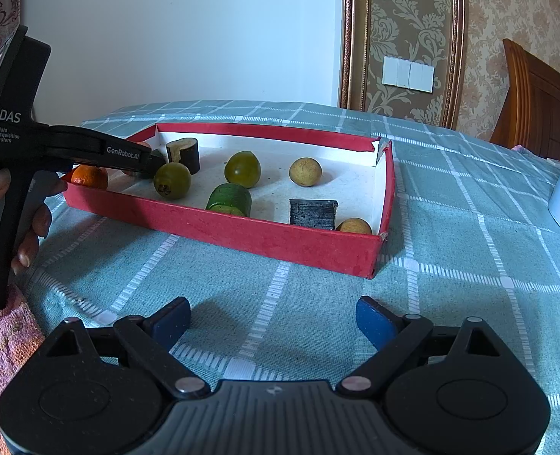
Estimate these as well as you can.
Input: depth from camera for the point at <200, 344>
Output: 13.5cm
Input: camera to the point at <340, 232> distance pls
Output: 16.0cm
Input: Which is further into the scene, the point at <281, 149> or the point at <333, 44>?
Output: The point at <333, 44>
